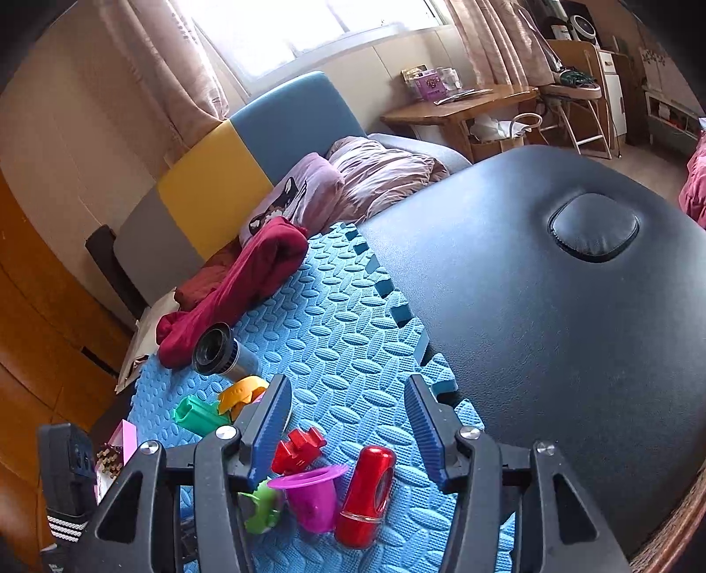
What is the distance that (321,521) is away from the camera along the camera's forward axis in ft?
0.435

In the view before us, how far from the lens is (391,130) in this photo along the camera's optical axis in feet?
3.322

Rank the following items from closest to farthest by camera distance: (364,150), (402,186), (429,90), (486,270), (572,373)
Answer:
1. (572,373)
2. (486,270)
3. (402,186)
4. (364,150)
5. (429,90)

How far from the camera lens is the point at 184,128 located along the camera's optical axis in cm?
74.7

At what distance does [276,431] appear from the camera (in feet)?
0.298

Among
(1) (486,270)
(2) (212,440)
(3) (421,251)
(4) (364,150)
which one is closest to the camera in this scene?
(2) (212,440)

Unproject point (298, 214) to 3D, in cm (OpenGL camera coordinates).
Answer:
(-11.2, 21.3, -58.9)

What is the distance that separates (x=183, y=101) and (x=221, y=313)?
926mm

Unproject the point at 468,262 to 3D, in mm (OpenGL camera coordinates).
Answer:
(130, 49, -267)

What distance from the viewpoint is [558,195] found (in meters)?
0.279

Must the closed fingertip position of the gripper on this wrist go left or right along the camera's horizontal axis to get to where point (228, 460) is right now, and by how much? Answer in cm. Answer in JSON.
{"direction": "left", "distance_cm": 3.6}

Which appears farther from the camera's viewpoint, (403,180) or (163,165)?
(163,165)

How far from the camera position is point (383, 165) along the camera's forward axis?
0.516 meters

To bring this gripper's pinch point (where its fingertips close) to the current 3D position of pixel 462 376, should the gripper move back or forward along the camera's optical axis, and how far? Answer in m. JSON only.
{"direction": "forward", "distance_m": 0.058}

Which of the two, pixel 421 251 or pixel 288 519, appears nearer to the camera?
pixel 288 519

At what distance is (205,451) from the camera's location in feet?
0.210

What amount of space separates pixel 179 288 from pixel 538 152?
0.894m

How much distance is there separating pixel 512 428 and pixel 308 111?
0.998 m

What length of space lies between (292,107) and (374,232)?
709mm

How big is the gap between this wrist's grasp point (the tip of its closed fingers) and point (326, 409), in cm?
10.6

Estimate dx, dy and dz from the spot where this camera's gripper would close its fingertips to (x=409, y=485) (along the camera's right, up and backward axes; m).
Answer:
(0.041, -0.083, -0.021)

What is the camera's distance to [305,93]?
0.716 m

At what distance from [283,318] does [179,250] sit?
2.710 feet

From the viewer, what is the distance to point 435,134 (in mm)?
827

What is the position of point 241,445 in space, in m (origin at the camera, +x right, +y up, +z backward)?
(-0.032, -0.042, -0.070)

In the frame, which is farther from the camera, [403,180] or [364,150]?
[364,150]

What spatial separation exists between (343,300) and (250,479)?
251mm
